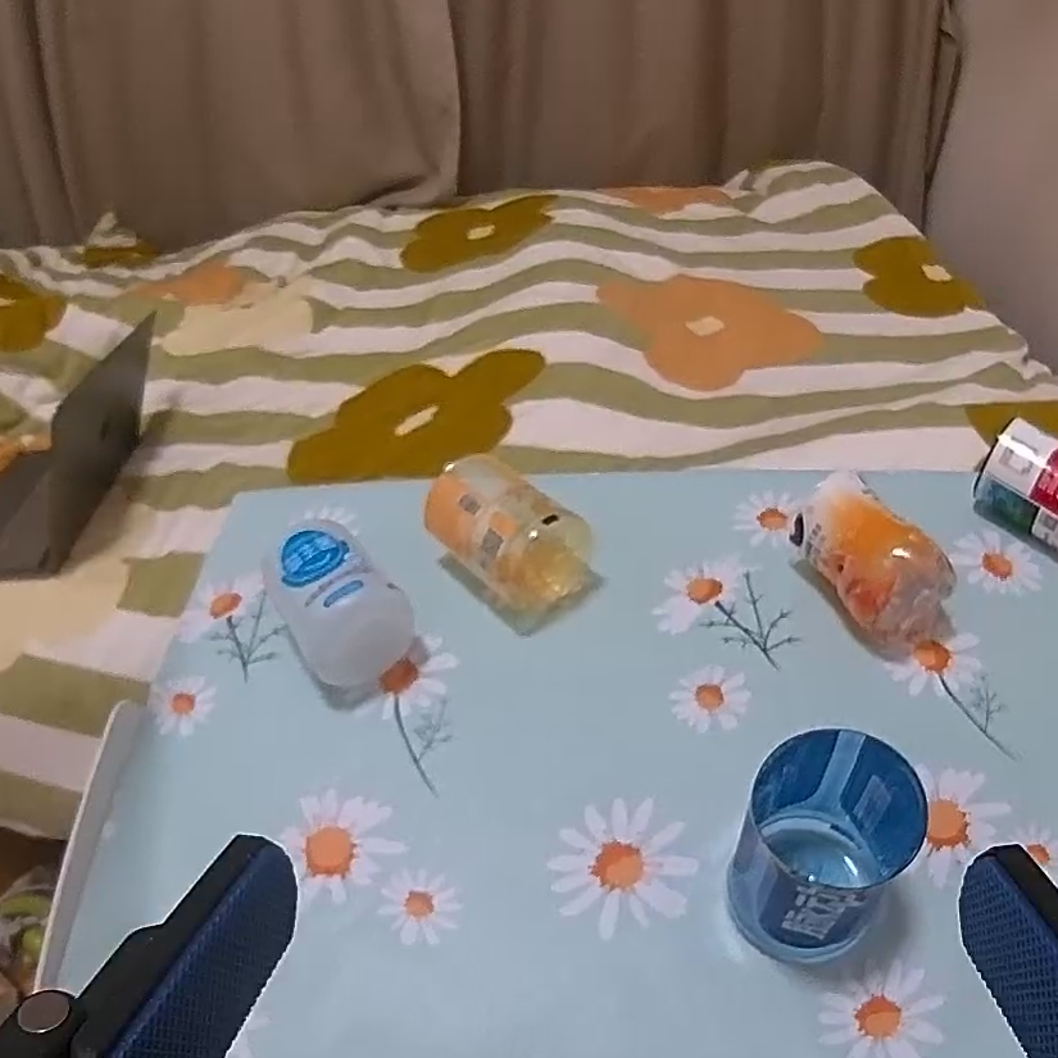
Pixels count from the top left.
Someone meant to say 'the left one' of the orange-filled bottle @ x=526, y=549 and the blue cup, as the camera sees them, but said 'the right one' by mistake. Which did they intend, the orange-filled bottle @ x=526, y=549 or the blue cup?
the orange-filled bottle
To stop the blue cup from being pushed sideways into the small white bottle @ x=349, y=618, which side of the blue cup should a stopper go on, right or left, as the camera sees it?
left
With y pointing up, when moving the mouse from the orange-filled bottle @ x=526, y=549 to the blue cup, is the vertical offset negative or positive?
negative
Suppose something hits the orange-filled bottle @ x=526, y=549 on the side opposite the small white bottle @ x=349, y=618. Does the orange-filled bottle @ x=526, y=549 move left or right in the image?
left
